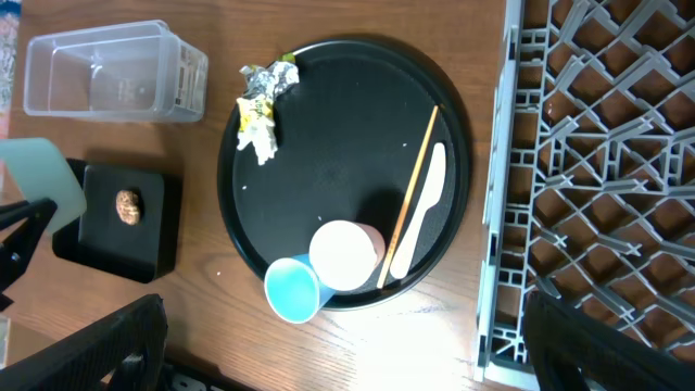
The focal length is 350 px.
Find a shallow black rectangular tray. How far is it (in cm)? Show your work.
Position in the image: (122, 249)
Edges: (110, 271), (129, 169)
Apparent span = √((129 − 110)² + (271 − 169)²) = 104 px
Real span ≈ 18.8 cm
Distance = focal length × real span ÷ apparent span = 350 × 18.8 ÷ 104 = 63.3 cm
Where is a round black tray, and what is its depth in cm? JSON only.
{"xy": [351, 114], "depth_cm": 47.7}
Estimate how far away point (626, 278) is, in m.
0.359
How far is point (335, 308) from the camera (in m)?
0.474
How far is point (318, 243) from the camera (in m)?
0.400
